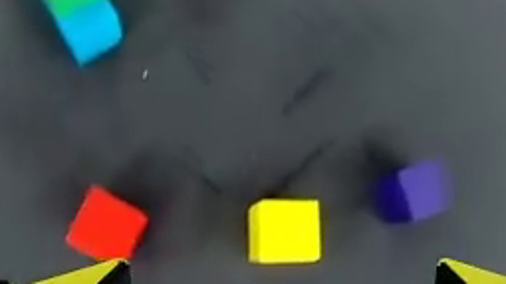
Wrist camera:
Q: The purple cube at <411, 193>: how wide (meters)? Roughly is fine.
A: 0.04
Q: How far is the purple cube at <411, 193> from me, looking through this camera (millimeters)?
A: 228
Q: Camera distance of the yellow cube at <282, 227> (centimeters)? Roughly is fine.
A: 20
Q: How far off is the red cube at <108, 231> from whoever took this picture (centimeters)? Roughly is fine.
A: 18
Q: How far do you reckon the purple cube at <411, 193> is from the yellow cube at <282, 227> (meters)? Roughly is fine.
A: 0.08
